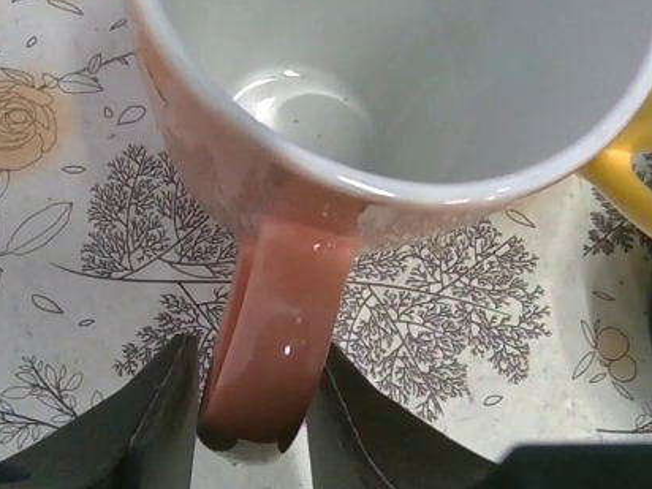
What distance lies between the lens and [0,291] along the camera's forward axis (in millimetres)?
169

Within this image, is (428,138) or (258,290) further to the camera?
(428,138)

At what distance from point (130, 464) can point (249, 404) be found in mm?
27

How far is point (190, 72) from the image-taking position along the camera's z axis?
0.082m

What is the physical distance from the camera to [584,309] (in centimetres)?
20.4

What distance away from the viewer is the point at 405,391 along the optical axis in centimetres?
18.7

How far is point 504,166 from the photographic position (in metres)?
0.111

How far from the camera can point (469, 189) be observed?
0.087 meters

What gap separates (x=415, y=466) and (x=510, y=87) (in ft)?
0.252

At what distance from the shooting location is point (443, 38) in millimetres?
149

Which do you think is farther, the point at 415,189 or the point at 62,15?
the point at 62,15

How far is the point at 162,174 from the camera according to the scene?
18.5 centimetres

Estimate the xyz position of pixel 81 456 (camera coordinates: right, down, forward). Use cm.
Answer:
(-2.9, 2.5, 7.7)

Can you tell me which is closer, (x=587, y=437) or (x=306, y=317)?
(x=306, y=317)

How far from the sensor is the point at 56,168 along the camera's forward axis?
7.03 inches

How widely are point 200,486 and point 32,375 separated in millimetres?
51

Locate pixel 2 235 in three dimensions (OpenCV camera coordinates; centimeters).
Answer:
(-8.5, -0.3, 17.2)

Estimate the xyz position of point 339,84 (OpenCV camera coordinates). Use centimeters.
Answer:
(0.3, -4.4, 18.9)

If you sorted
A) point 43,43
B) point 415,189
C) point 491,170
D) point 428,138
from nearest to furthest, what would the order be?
point 415,189 → point 491,170 → point 428,138 → point 43,43

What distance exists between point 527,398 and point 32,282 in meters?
0.139

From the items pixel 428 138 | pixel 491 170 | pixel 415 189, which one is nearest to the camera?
pixel 415 189

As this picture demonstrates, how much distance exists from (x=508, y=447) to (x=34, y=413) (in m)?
0.127

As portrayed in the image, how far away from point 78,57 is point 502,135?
12.4cm
